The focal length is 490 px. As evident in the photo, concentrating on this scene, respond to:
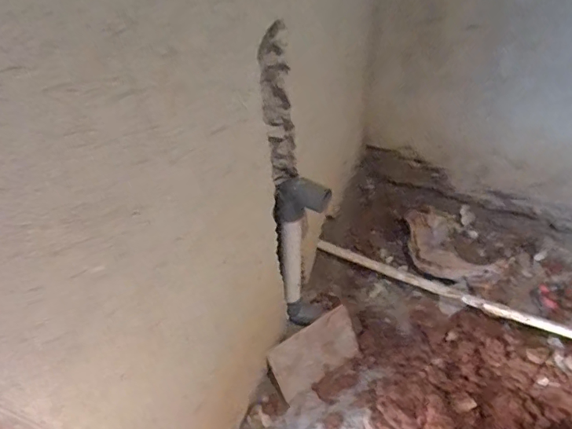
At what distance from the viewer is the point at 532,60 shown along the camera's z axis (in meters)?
1.101

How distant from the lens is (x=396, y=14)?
113.7cm

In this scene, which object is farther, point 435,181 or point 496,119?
point 435,181

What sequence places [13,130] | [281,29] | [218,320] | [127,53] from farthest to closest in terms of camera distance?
1. [218,320]
2. [281,29]
3. [127,53]
4. [13,130]

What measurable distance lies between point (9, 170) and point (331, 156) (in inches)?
38.39

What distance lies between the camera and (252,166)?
2.541 feet

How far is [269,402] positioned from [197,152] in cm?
87.0

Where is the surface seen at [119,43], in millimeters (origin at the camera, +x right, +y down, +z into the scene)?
(-146, -149, 425)

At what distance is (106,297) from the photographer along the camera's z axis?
52.3 centimetres

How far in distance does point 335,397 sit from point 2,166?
3.732 ft

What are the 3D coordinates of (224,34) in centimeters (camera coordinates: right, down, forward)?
(-7.2, -21.1, 57.3)

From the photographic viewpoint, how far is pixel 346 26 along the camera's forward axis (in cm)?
103.3

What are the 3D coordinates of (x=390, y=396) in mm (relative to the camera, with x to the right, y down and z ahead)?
(266, 465, 1246)

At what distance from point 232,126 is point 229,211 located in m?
0.139

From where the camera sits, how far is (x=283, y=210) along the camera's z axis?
3.350 ft

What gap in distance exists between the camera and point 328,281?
1476 millimetres

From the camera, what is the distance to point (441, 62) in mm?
1198

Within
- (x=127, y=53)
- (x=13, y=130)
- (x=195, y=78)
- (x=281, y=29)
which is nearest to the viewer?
(x=13, y=130)

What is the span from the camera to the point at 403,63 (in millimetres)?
1242

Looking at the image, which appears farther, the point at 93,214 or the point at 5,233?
the point at 93,214

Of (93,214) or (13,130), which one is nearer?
(13,130)

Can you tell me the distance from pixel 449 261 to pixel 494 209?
9.68 inches

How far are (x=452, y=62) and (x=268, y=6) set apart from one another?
27.85 inches
